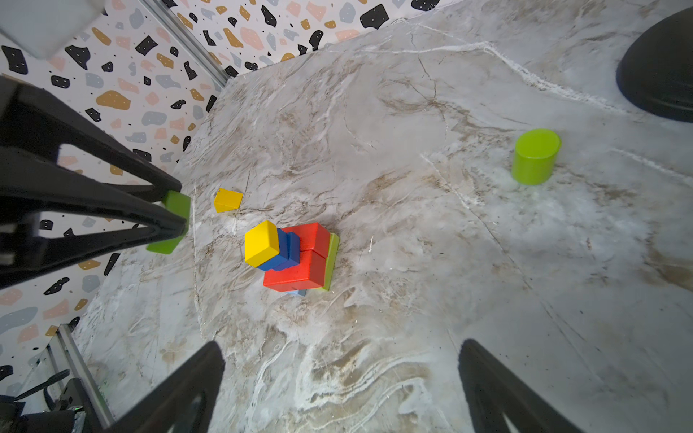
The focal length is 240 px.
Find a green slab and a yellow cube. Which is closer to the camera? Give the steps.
Green slab: at (333, 236), depth ≈ 28.3 cm
Yellow cube: at (261, 236), depth ≈ 22.5 cm
Depths: 22.5 < 28.3
Closer: yellow cube
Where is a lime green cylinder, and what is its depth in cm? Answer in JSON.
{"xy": [537, 145], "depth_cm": 19.6}
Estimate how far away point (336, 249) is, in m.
0.288
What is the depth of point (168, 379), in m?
0.072
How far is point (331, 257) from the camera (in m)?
0.277
